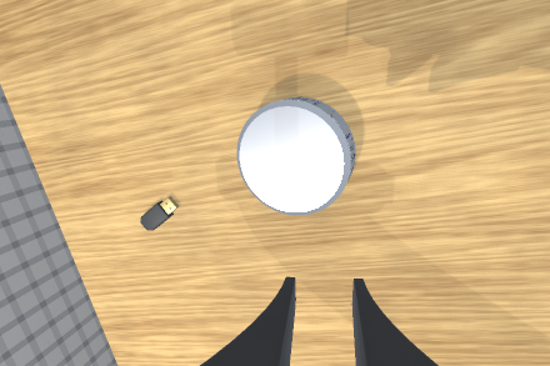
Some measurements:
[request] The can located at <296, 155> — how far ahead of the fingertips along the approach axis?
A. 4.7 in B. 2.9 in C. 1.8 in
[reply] A
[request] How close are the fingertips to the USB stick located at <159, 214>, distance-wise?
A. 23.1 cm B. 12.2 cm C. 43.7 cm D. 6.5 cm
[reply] A
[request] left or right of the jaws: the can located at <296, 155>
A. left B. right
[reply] A
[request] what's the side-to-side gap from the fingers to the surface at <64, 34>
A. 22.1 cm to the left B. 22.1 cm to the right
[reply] A
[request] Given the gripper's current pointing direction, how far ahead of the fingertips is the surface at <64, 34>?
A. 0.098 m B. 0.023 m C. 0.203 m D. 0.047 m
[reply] C
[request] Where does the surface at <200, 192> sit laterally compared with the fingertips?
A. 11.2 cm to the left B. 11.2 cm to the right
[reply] A
